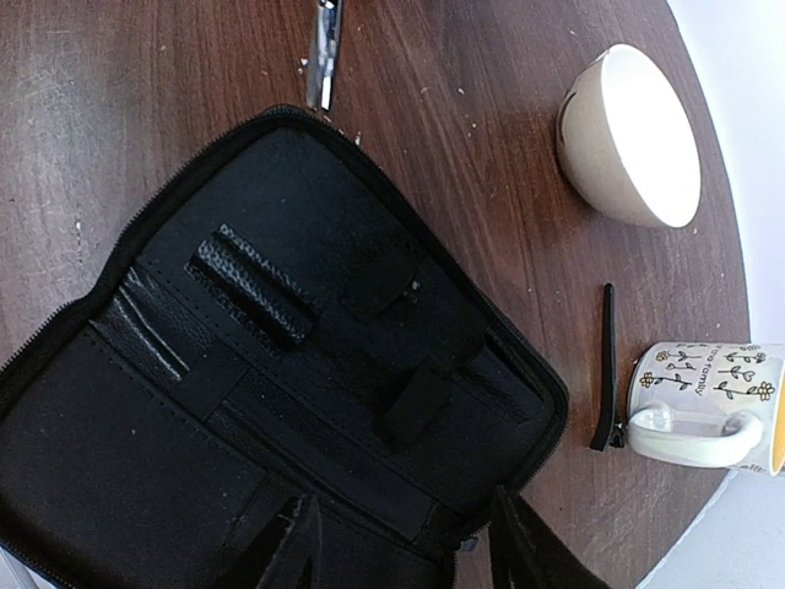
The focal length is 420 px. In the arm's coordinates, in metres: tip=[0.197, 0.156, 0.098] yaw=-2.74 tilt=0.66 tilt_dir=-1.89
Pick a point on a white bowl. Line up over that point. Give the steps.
White bowl: pixel (632, 135)
Where the gripper would land: (315, 435)
Gap right in the picture ≈ 0.152 m
Gap up in the picture ≈ 0.142 m
Picture right, in the arm's axes = (cos(yaw), sin(yaw)) = (cos(-2.74), sin(-2.74)) = (-0.920, -0.391)
Picture up, in the arm's axes = (-sin(yaw), cos(yaw)) = (0.391, -0.920)
Move = gap right * picture right + gap up * picture up = 0.152 * (-0.920, -0.391) + 0.142 * (0.391, -0.920) = (-0.084, -0.190) m
Target = tip + move = (0.197, 0.156) + (-0.084, -0.190) = (0.113, -0.034) m
Distance to move = sqrt((-0.084)^2 + (-0.190)^2) = 0.208 m
Lined up to begin with (within 0.02 m)? 0.208 >= 0.02, so no
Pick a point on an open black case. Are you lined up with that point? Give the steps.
Open black case: pixel (245, 405)
Where the gripper would land: (315, 435)
Gap right in the picture ≈ -0.028 m
Gap up in the picture ≈ 0.015 m
Picture right, in the arm's axes = (cos(yaw), sin(yaw)) = (cos(-2.74), sin(-2.74)) = (-0.920, -0.391)
Picture up, in the arm's axes = (-sin(yaw), cos(yaw)) = (0.391, -0.920)
Move = gap right * picture right + gap up * picture up = -0.028 * (-0.920, -0.391) + 0.015 * (0.391, -0.920) = (0.032, -0.003) m
Target = tip + move = (0.197, 0.156) + (0.032, -0.003) = (0.229, 0.153) m
Distance to move = sqrt(0.032^2 + (-0.003)^2) = 0.032 m
Lined up (within 0.02 m)? 0.032 >= 0.02, so no
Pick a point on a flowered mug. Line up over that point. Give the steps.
Flowered mug: pixel (699, 399)
Where the gripper would land: (315, 435)
Gap right in the picture ≈ 0.226 m
Gap up in the picture ≈ -0.010 m (as if seen from straight overhead; perspective puts the point's pixel above the landing spot)
Picture right, in the arm's axes = (cos(yaw), sin(yaw)) = (cos(-2.74), sin(-2.74)) = (-0.920, -0.391)
Picture up, in the arm's axes = (-sin(yaw), cos(yaw)) = (0.391, -0.920)
Move = gap right * picture right + gap up * picture up = 0.226 * (-0.920, -0.391) + (-0.010) * (0.391, -0.920) = (-0.212, -0.079) m
Target = tip + move = (0.197, 0.156) + (-0.212, -0.079) = (-0.015, 0.077) m
Distance to move = sqrt((-0.212)^2 + (-0.079)^2) = 0.226 m
Lined up to begin with (within 0.02 m)? 0.226 >= 0.02, so no
